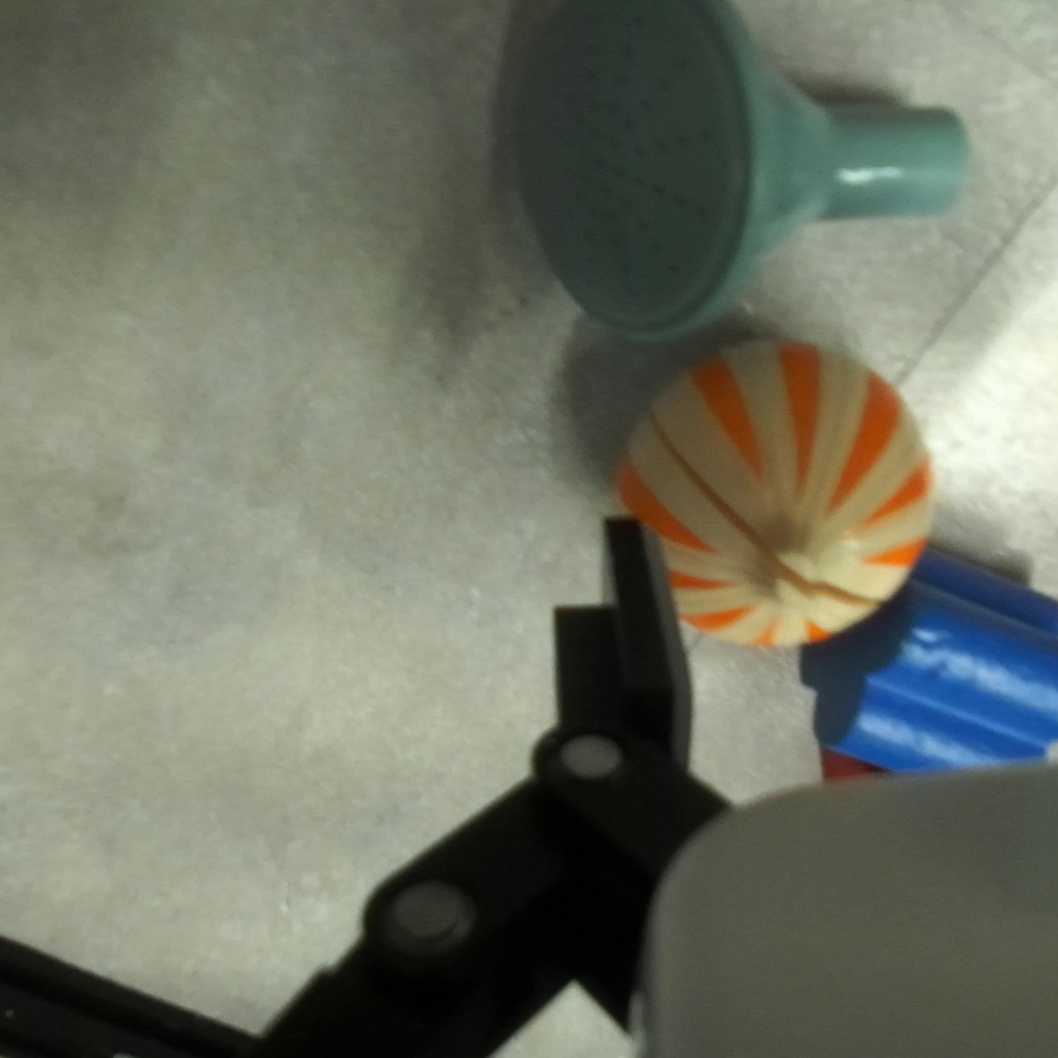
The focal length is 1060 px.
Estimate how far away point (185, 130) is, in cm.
17.6
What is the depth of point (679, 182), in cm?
14.8
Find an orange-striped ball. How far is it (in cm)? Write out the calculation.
Pixel: (776, 464)
Edge pixels: (715, 357), (850, 623)
Size in pixels = sqrt((850 - 715)**2 + (623 - 357)**2) = 298 px
Real size ~ 4.9 cm
Distance from the camera = focal length * real size / size in pixels = 1060 * 4.9 / 298 = 17.4 cm
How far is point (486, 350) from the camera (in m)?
0.194
